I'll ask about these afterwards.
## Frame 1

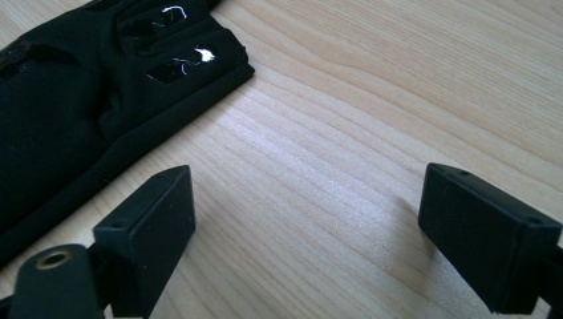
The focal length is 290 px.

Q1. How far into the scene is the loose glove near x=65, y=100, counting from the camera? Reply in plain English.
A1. The camera is 0.11 metres from the loose glove near x=65, y=100.

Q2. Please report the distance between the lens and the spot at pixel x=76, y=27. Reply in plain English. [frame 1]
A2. Depth: 0.13 metres.

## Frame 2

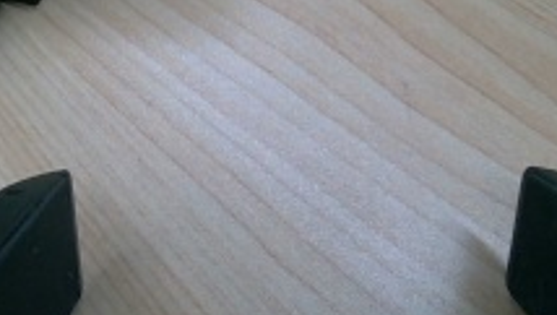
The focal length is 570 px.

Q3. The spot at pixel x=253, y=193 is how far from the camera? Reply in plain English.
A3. Somewhere near 0.11 metres.

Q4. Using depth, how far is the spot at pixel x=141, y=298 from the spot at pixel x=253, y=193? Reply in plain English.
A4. Roughly 0.03 metres in a straight line.

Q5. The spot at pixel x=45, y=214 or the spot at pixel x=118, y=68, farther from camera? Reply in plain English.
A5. the spot at pixel x=118, y=68

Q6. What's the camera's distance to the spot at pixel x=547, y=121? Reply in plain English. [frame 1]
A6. It's 0.13 metres away.

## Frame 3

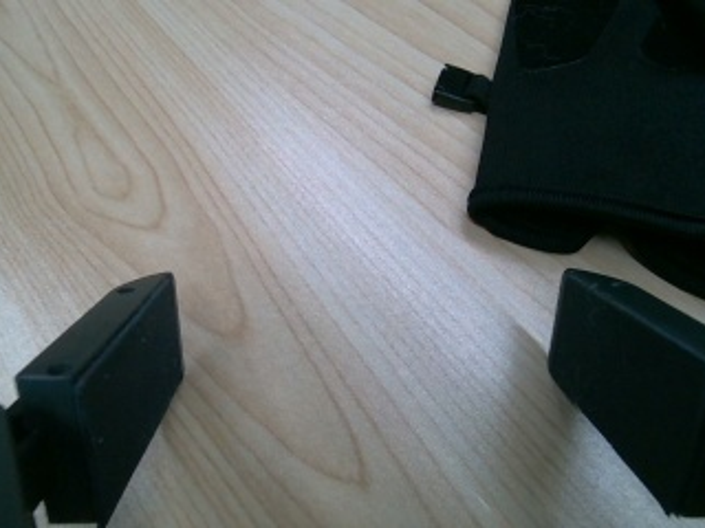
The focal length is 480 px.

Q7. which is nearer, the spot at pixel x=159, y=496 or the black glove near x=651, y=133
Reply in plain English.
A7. The spot at pixel x=159, y=496, it seems.

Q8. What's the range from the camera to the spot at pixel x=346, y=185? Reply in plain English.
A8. I'd estimate 0.13 metres.

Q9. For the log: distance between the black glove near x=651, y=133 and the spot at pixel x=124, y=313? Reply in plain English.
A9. 0.12 metres

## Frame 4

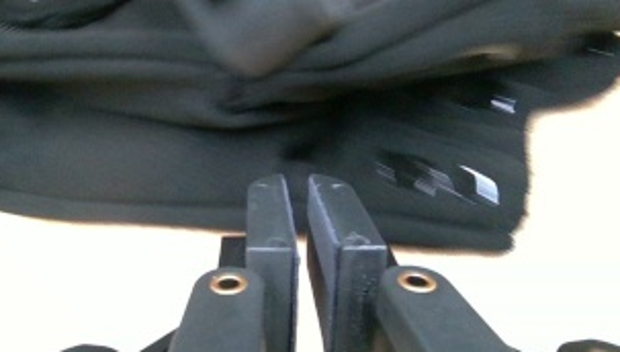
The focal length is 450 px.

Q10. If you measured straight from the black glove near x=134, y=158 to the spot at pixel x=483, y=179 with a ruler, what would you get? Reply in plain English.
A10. About 0.10 metres apart.

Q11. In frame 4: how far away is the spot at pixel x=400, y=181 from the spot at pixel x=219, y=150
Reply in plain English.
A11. Somewhere around 0.05 metres.

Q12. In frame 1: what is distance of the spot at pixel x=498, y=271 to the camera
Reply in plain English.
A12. Depth: 0.06 metres.

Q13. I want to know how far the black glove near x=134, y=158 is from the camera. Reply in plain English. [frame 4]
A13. Close to 0.13 metres.

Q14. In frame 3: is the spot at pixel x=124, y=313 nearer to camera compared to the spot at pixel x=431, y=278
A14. yep

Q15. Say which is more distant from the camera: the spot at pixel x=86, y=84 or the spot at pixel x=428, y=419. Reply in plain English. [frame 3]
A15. The spot at pixel x=86, y=84 is more distant.

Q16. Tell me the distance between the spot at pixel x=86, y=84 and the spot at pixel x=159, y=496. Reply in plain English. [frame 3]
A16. It comes to 0.12 metres.

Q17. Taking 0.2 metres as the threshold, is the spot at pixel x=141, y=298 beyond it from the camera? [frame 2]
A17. nope

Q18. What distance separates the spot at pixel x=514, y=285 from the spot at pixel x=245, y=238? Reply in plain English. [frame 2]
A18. Around 0.05 metres.

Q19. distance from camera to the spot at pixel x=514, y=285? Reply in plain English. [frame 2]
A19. The camera is 0.10 metres from the spot at pixel x=514, y=285.

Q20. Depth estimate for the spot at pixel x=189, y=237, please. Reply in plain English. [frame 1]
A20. About 0.10 metres.

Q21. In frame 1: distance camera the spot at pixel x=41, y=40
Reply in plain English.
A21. It's about 0.11 metres away.

